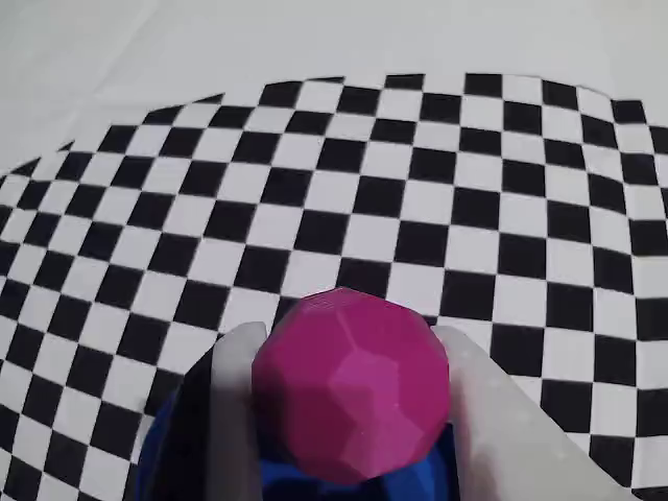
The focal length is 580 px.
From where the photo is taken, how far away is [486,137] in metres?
0.26

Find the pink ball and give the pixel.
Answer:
(352, 389)

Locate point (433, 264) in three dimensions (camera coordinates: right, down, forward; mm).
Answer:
(23, 7, 221)

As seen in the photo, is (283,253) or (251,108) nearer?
(283,253)

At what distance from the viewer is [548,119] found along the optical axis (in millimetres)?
263

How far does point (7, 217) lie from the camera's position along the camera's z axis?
0.805 feet

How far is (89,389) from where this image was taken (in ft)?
0.64

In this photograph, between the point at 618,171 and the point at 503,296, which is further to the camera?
the point at 618,171

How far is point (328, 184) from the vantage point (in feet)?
0.80

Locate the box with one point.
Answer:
[283,483]

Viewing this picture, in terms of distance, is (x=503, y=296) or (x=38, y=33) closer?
(x=503, y=296)

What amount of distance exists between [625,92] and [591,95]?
24 millimetres

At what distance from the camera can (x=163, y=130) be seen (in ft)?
0.89

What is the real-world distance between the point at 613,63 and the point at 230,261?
235 mm

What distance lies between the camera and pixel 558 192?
0.24m

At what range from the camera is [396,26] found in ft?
1.01

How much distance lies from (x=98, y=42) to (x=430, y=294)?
0.941 ft

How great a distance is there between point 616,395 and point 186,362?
0.530 ft

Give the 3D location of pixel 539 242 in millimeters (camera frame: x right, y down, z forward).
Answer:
(66, -2, 224)
